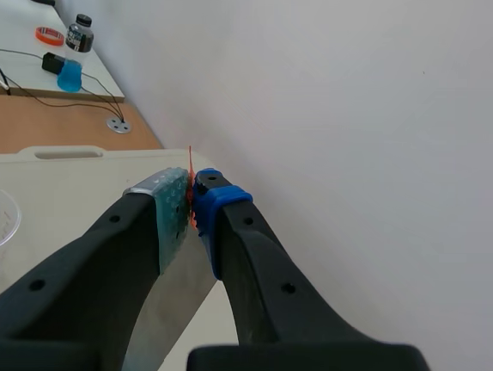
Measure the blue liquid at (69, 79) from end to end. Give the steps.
Actual span ≈ 8.9 cm
Endpoints: (69, 60), (69, 91)
Span in the image = 91 − 60 = 31 px
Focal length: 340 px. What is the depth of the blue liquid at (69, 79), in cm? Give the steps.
Depth = focal length × actual span / span in the image = 340 × 8.9 / 31 = 97.6 cm
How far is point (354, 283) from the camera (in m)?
0.635
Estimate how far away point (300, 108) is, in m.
0.689
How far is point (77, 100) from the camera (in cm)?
101.0
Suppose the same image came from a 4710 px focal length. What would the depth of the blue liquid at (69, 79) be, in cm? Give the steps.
Depth = focal length × actual span / span in the image = 4710 × 8.9 / 31 = 1352.2 cm
